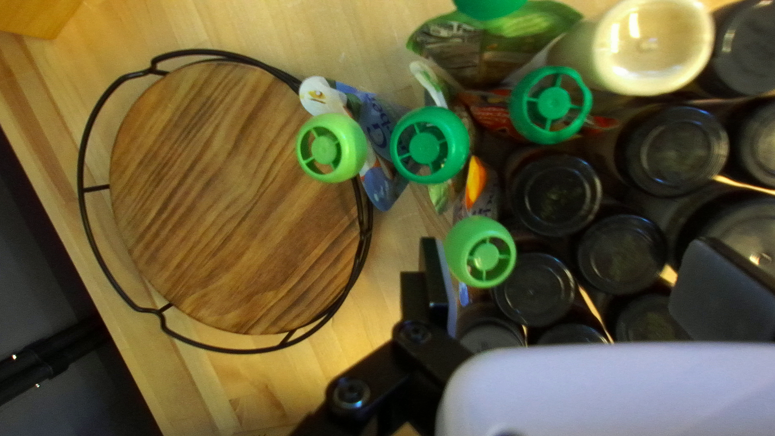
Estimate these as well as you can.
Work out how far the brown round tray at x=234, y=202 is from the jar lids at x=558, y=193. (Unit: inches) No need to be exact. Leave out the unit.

10

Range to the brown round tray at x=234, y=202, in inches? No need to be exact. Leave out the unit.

14

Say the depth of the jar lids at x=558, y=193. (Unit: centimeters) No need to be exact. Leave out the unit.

22

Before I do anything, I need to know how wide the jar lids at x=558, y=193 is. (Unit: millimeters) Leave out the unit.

43

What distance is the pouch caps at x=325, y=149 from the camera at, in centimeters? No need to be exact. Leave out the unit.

19

